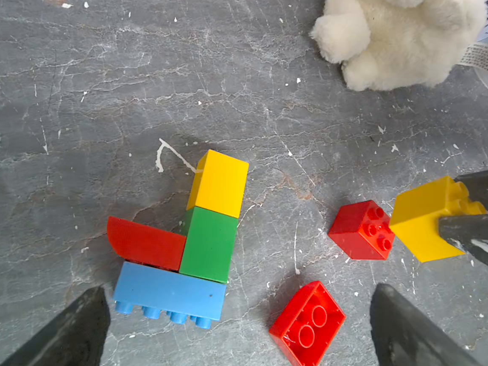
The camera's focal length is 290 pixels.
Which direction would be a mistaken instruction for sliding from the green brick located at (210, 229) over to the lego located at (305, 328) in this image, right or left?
left

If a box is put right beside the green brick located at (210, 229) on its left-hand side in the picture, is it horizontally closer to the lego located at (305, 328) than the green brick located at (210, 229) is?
no

